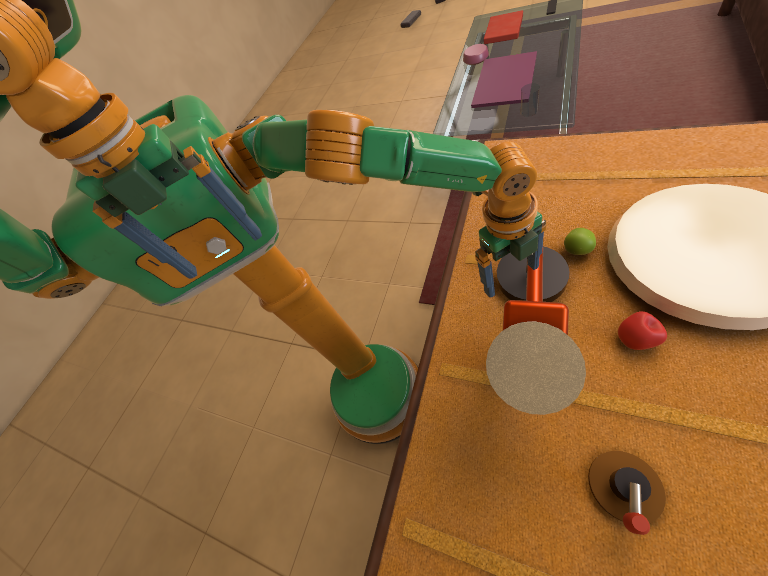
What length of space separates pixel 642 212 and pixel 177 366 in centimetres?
231.9

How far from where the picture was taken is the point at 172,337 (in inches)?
86.38

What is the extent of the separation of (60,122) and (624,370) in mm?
898

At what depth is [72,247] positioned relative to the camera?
46.0 cm

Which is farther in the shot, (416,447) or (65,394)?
(65,394)

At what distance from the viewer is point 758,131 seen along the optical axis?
89.5 cm

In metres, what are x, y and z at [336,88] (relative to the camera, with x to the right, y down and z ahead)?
(-0.470, -1.972, 3.383)

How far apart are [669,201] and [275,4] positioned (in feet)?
15.36

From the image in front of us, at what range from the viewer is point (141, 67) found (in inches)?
105.86

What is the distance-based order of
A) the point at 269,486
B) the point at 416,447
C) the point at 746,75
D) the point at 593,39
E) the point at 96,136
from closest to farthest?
the point at 96,136 → the point at 416,447 → the point at 269,486 → the point at 746,75 → the point at 593,39

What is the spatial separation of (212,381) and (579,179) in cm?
197.0

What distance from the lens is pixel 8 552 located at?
1.72 metres

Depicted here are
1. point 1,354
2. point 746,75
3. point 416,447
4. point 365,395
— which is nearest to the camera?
point 416,447

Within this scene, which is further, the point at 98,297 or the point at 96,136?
the point at 98,297

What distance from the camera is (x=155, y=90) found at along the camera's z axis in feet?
9.19

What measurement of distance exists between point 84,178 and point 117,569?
203.9 centimetres

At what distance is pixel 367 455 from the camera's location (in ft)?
4.81

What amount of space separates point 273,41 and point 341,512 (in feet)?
15.12

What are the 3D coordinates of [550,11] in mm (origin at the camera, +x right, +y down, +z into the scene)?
(1006, -1671, 2068)

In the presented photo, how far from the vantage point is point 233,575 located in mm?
1372

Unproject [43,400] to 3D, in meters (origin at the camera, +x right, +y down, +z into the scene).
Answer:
(-2.221, 0.734, 2.232)

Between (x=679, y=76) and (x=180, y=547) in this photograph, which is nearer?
(x=180, y=547)

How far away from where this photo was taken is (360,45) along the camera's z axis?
376.6 centimetres
